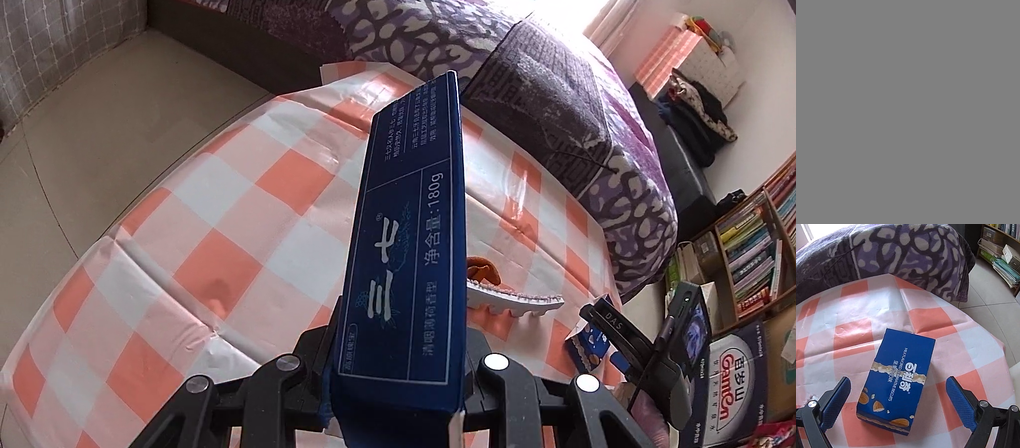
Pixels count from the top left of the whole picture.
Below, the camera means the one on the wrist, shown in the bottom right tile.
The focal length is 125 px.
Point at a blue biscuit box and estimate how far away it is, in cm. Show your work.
Pixel: (899, 380)
Edge pixels: (869, 371), (923, 388)
Size in pixels = √((923 − 869)² + (388 − 371)²) = 57 px
Physical size ≈ 5.3 cm
Distance = focal length × physical size / size in pixels = 125 × 5.3 / 57 = 11.6 cm
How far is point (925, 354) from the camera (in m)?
0.12
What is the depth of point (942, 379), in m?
0.13
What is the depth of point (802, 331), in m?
0.18
